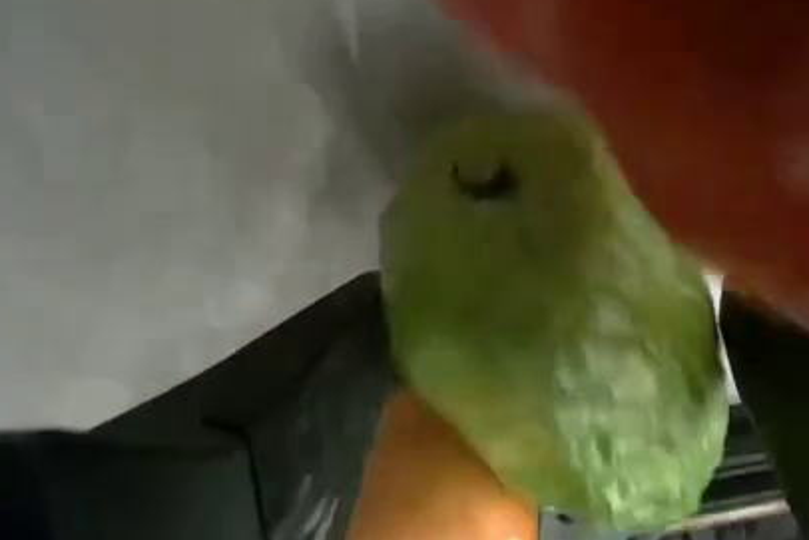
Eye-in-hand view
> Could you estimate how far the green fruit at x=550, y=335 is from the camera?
87mm
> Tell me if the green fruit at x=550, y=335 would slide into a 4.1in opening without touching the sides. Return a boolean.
True
